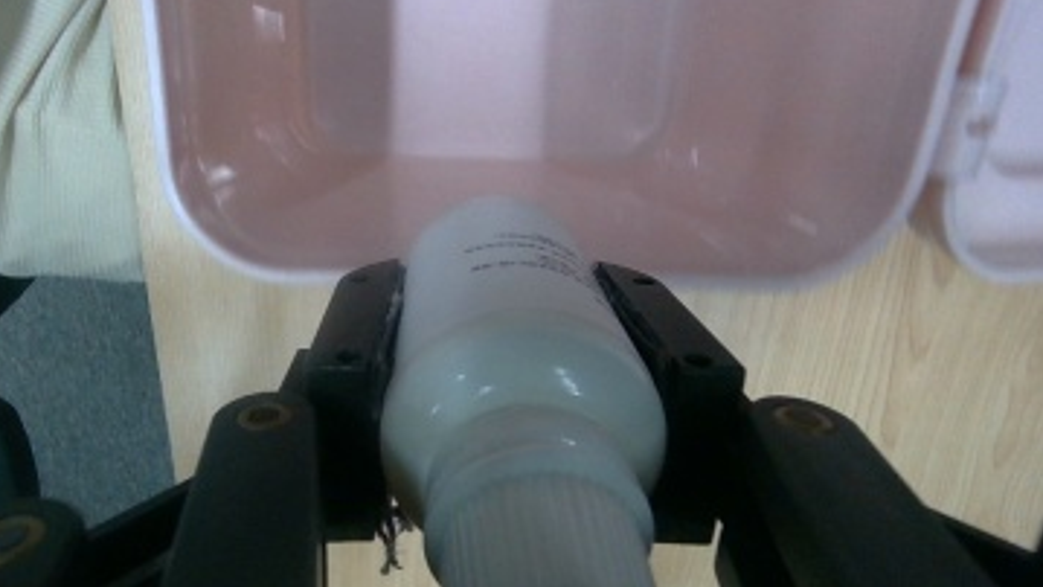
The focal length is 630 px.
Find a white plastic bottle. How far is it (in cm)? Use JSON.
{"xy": [524, 414], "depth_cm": 6.7}
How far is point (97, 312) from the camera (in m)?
0.953
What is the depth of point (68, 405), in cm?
101.0
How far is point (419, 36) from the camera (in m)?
0.234
